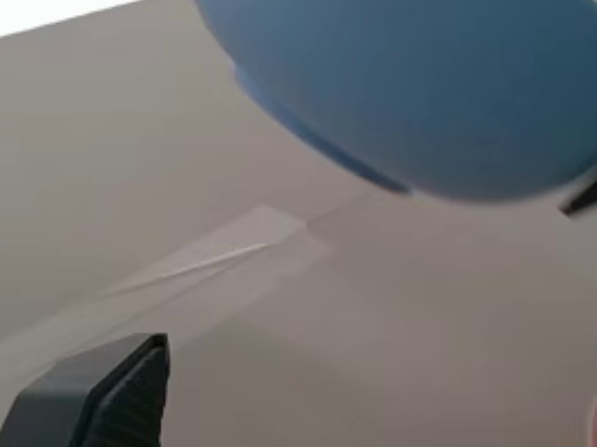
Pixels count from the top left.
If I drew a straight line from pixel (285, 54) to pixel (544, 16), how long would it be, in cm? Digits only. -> 5.6
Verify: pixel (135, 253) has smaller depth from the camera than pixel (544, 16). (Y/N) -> N
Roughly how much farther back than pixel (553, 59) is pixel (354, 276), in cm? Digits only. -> 17.7
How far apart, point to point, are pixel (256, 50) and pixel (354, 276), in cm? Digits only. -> 16.7
